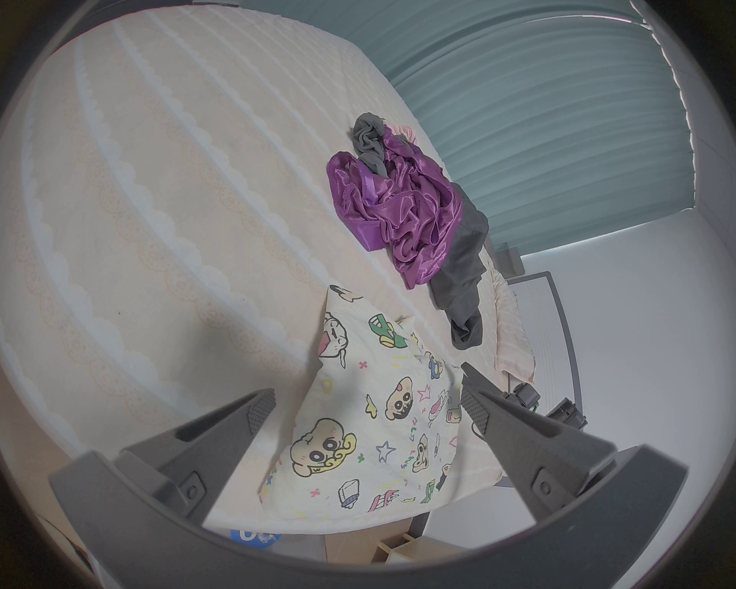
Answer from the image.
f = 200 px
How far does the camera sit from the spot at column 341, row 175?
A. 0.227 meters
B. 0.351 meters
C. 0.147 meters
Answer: A.
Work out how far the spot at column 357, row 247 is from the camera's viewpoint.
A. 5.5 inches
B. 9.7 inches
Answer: B.
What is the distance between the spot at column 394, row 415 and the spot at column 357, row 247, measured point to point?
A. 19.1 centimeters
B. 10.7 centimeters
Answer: A.
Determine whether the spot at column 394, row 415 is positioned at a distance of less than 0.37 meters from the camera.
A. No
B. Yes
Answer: B.
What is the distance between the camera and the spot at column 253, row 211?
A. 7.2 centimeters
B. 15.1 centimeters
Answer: B.
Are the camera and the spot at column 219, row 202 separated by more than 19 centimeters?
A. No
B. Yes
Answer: A.
